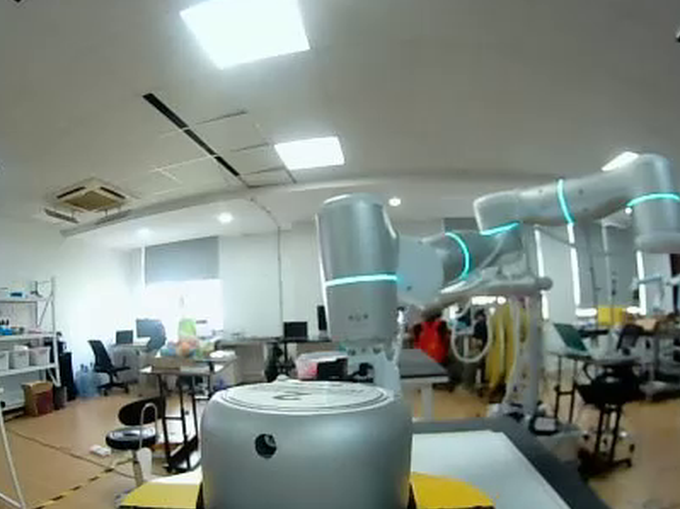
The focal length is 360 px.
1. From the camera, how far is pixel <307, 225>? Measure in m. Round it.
5.1
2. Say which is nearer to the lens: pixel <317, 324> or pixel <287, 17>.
pixel <287, 17>
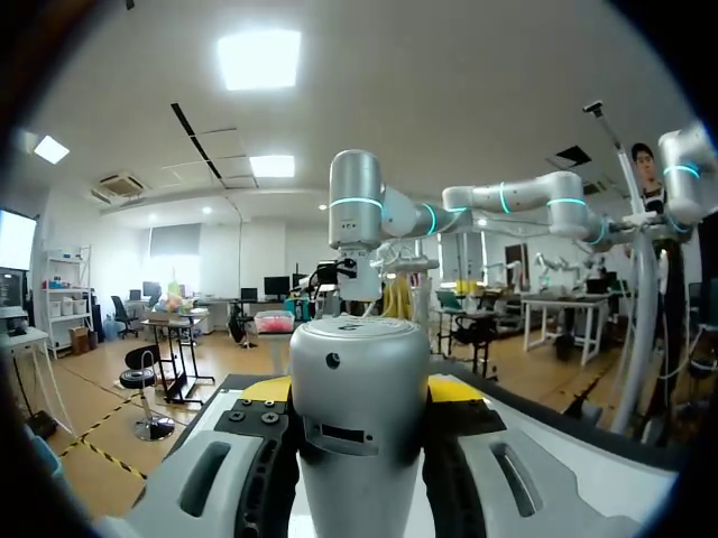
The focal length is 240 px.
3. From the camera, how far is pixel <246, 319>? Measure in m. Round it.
3.6
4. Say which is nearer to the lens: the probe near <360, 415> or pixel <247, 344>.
probe near <360, 415>
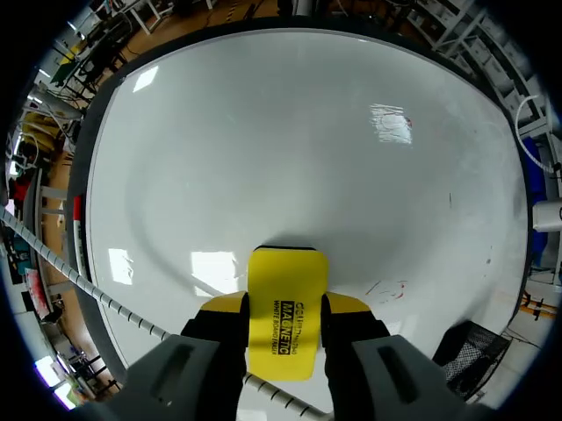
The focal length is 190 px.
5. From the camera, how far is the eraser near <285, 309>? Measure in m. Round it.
0.1
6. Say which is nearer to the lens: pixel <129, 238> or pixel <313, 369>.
pixel <313, 369>
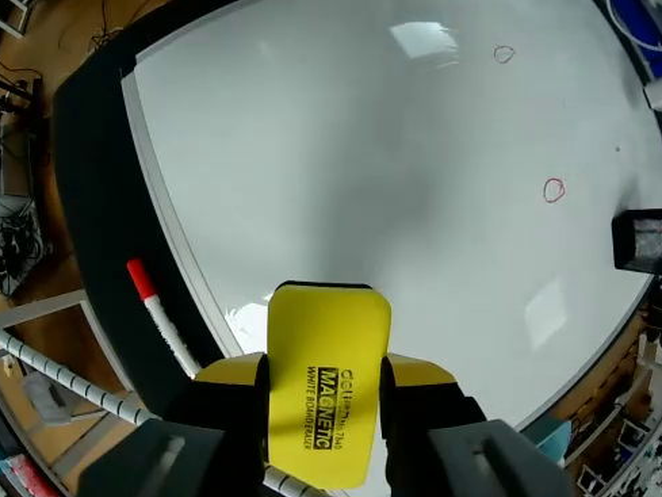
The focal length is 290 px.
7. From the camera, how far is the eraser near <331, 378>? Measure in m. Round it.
0.1
